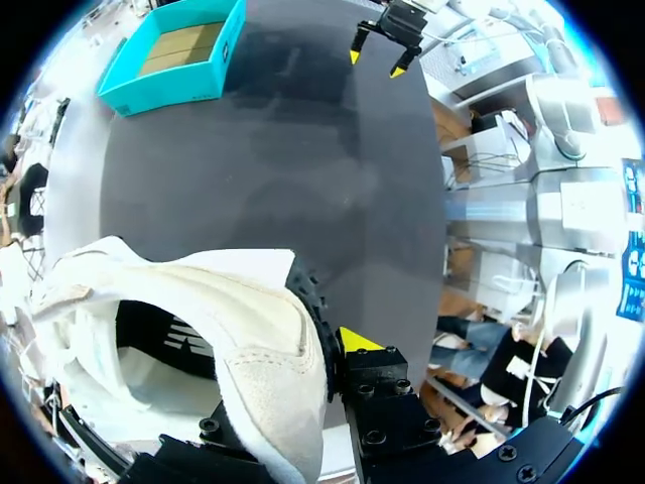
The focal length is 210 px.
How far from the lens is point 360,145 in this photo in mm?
481

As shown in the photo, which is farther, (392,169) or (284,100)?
(392,169)

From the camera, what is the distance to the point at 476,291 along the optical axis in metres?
1.075

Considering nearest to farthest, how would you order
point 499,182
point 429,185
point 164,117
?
1. point 164,117
2. point 429,185
3. point 499,182

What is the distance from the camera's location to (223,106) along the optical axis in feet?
1.243

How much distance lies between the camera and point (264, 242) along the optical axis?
44.0cm

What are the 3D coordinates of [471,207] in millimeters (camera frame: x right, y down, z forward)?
(628, -165, 721)

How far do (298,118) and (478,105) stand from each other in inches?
92.32

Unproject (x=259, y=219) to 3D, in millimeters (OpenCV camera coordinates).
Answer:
(-129, -57, 433)

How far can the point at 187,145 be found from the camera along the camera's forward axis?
1.209ft

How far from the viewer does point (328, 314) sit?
1.626 ft

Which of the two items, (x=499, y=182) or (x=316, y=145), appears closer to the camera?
(x=316, y=145)

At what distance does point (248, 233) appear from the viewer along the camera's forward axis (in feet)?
1.407

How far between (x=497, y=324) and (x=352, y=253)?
3.743 feet

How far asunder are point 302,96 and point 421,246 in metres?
0.511

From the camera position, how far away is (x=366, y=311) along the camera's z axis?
0.524 meters

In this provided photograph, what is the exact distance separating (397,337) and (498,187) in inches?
28.12

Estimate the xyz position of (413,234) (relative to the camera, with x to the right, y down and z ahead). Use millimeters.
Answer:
(254, -33, 546)

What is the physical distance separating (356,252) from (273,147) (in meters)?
0.307

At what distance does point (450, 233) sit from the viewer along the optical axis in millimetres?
922

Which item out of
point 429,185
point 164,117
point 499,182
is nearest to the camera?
point 164,117

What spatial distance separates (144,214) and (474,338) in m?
1.591

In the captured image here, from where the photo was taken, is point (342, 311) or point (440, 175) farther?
point (440, 175)
